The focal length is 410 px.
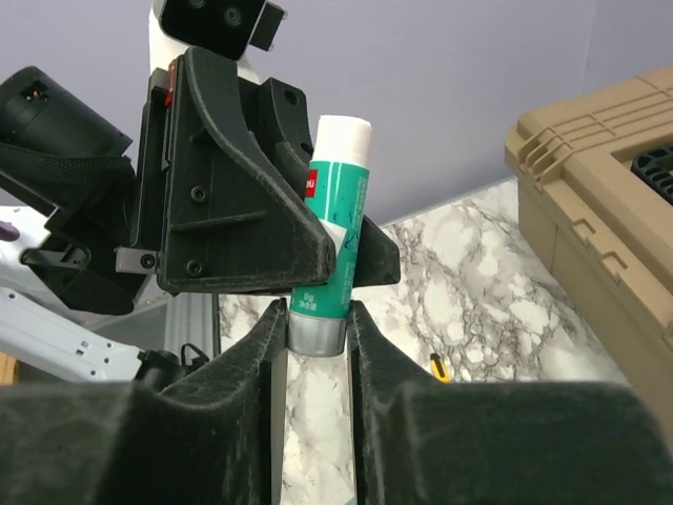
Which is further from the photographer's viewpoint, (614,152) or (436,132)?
(436,132)

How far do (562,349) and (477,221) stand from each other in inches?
10.25

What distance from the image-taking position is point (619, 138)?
43.5cm

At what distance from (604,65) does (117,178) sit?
0.744 meters

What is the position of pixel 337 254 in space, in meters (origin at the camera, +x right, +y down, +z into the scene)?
(-0.001, 0.000, 0.123)

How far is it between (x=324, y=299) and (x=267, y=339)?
24mm

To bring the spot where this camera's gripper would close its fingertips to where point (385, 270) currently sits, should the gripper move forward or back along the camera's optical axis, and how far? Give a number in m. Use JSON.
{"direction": "back", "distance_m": 0.020}

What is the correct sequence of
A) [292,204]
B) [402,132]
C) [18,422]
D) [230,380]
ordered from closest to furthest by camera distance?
[18,422], [230,380], [292,204], [402,132]

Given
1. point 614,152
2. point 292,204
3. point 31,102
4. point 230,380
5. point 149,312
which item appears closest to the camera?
point 230,380

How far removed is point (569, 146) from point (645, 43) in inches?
10.93

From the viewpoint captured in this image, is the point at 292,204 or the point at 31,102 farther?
the point at 31,102

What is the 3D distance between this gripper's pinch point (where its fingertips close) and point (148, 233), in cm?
8.3

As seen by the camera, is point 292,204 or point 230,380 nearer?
point 230,380

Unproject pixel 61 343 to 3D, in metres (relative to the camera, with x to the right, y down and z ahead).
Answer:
(-0.300, 0.095, 0.439)

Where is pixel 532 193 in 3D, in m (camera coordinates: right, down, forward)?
(0.234, -0.076, 0.498)

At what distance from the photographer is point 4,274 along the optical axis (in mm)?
291

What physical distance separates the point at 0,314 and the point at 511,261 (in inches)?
25.42

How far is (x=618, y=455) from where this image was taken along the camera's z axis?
0.030 m

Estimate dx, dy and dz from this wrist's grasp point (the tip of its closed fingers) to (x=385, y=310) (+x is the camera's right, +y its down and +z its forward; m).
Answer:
(0.076, 0.066, 0.486)

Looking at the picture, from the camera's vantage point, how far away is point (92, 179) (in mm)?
215

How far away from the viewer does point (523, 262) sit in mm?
626

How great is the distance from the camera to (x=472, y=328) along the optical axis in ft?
1.886

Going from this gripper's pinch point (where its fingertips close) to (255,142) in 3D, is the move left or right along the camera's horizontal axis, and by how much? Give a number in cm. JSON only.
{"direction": "left", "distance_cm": 2.6}

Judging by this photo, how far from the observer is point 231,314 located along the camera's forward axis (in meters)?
0.716

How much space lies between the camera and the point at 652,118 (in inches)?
17.45

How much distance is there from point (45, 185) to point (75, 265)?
2.74 inches

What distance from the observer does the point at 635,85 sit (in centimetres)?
48.7
